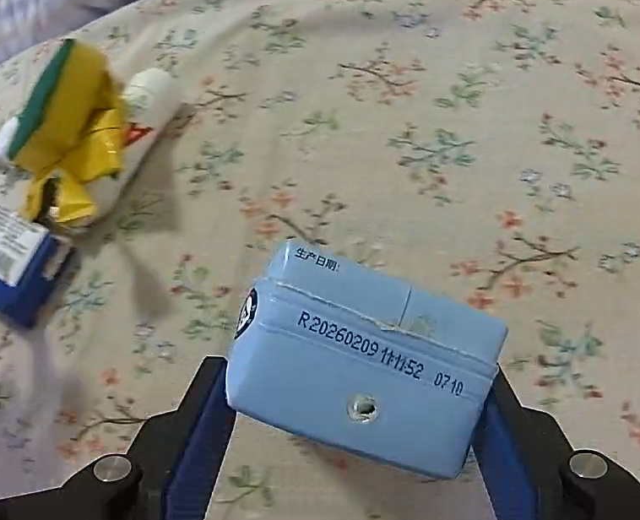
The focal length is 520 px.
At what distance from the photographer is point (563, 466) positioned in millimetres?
74

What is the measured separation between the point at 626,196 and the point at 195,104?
0.866ft

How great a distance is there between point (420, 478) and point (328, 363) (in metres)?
0.12

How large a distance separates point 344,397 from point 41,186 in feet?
0.84

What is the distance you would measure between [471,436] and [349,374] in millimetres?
28

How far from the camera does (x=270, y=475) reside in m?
0.21

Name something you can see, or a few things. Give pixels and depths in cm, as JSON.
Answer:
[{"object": "light blue carton", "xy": [368, 388], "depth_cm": 9.8}]

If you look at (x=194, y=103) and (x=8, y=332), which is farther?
(x=194, y=103)

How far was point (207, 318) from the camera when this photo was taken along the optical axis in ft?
0.82

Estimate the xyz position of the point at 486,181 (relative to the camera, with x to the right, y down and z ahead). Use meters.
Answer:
(0.084, -0.040, 0.252)

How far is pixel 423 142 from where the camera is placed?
0.898 feet

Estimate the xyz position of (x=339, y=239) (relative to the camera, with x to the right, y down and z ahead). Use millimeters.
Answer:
(10, -10, 256)

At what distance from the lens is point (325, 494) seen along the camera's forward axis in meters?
0.20

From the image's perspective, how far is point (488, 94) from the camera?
28.0 centimetres

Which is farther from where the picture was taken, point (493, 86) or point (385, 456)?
point (493, 86)

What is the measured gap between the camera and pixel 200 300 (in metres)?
0.25

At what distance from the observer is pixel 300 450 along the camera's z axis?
21.0 centimetres

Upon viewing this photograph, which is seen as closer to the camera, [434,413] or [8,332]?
[434,413]
